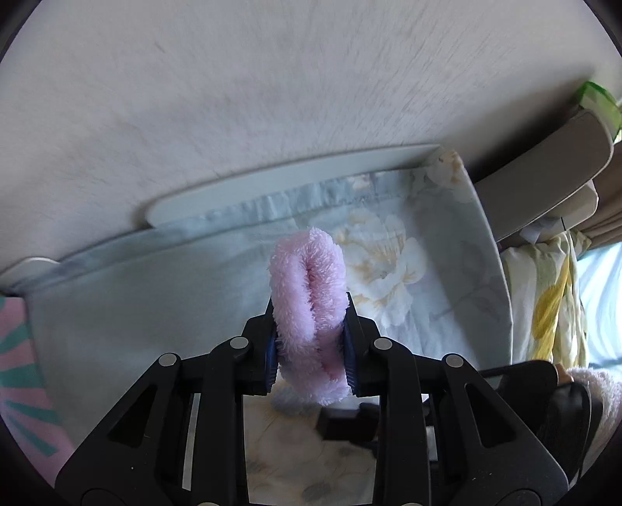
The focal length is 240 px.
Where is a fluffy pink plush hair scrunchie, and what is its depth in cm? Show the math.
Position in the image: (307, 267)
Opposite edges: (274, 320), (344, 314)
Size in pixels = √((344 - 274)² + (320 - 314)²) = 70 px
Actual size ≈ 2.8 cm
Depth = focal length · actual size / size in pixels = 240 · 2.8 / 70 = 9.6 cm
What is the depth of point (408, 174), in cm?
26.5
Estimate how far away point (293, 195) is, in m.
0.213
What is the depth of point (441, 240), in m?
0.252
